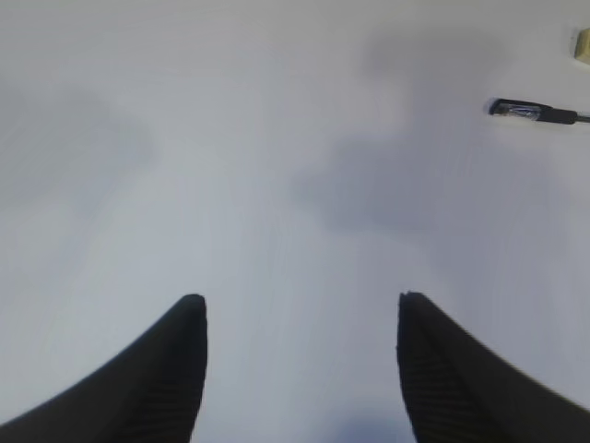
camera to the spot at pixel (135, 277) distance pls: 294 millimetres
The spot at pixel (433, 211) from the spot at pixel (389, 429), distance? 154 millimetres
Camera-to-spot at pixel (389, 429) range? 314 millimetres
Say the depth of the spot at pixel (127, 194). 296 millimetres
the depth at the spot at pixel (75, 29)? 298 millimetres
